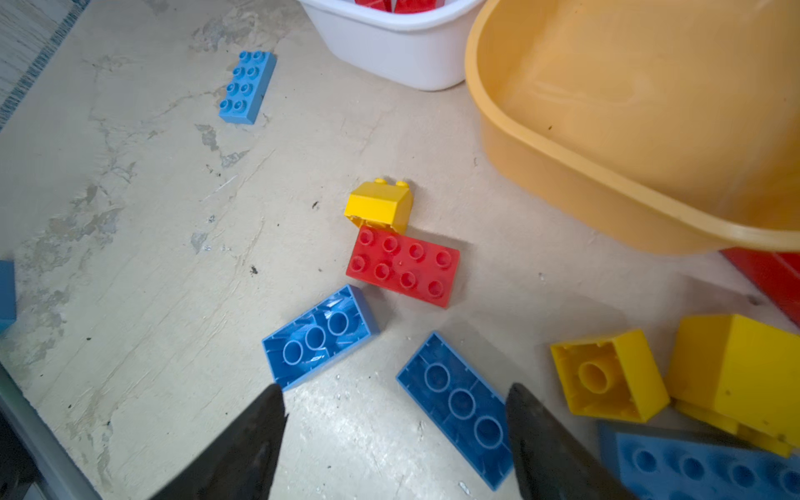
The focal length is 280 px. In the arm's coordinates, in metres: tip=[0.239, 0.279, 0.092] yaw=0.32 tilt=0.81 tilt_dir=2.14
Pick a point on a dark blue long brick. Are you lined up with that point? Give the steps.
Dark blue long brick: pixel (458, 404)
Spot straight below the gripper: (420, 384)
Offset right in the picture ≈ 0.019 m
Offset up in the picture ≈ -0.009 m
Picture right, in the arm's axes = (cos(yaw), sin(yaw)) = (cos(0.32), sin(0.32)) = (0.949, 0.315)
Picture up, in the arm's axes = (-sin(yaw), cos(yaw)) = (-0.315, 0.949)
Move = offset right × picture right + offset up × picture up = 0.019 × (0.949, 0.315) + (-0.009) × (-0.315, 0.949) = (0.021, -0.003) m
New position = tip + move = (0.239, 0.279) + (0.021, -0.003) = (0.260, 0.276) m
Length of the move = √(0.021² + (-0.003)²) = 0.021 m
Lined up (within 0.02 m)? 0.021 ≥ 0.02, so no
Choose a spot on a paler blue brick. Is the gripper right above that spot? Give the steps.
Paler blue brick: pixel (320, 336)
Spot straight below the gripper: (420, 384)
Offset right in the picture ≈ -0.061 m
Offset up in the picture ≈ 0.023 m
Picture right, in the arm's axes = (cos(yaw), sin(yaw)) = (cos(0.32), sin(0.32)) = (0.949, 0.315)
Picture up, in the arm's axes = (-sin(yaw), cos(yaw)) = (-0.315, 0.949)
Move = offset right × picture right + offset up × picture up = -0.061 × (0.949, 0.315) + 0.023 × (-0.315, 0.949) = (-0.065, 0.003) m
New position = tip + move = (0.239, 0.279) + (-0.065, 0.003) = (0.174, 0.282) m
Length of the move = √((-0.065)² + 0.003²) = 0.065 m
Lined up (within 0.02 m)? 0.065 ≥ 0.02, so no
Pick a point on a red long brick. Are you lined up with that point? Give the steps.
Red long brick: pixel (404, 268)
Spot straight below the gripper: (420, 384)
Offset right in the picture ≈ -0.007 m
Offset up in the picture ≈ 0.059 m
Picture right, in the arm's axes = (cos(yaw), sin(yaw)) = (cos(0.32), sin(0.32)) = (0.949, 0.315)
Picture up, in the arm's axes = (-sin(yaw), cos(yaw)) = (-0.315, 0.949)
Move = offset right × picture right + offset up × picture up = -0.007 × (0.949, 0.315) + 0.059 × (-0.315, 0.949) = (-0.025, 0.054) m
New position = tip + move = (0.239, 0.279) + (-0.025, 0.054) = (0.214, 0.333) m
Length of the move = √((-0.025)² + 0.054²) = 0.060 m
Lined up (within 0.02 m)? 0.060 ≥ 0.02, so no
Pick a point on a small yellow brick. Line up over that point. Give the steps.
Small yellow brick: pixel (378, 207)
Spot straight below the gripper: (420, 384)
Offset right in the picture ≈ -0.018 m
Offset up in the picture ≈ 0.090 m
Picture right, in the arm's axes = (cos(yaw), sin(yaw)) = (cos(0.32), sin(0.32)) = (0.949, 0.315)
Picture up, in the arm's axes = (-sin(yaw), cos(yaw)) = (-0.315, 0.949)
Move = offset right × picture right + offset up × picture up = -0.018 × (0.949, 0.315) + 0.090 × (-0.315, 0.949) = (-0.045, 0.080) m
New position = tip + move = (0.239, 0.279) + (-0.045, 0.080) = (0.194, 0.359) m
Length of the move = √((-0.045)² + 0.080²) = 0.092 m
Already lined up (within 0.02 m)? 0.092 ≥ 0.02, so no
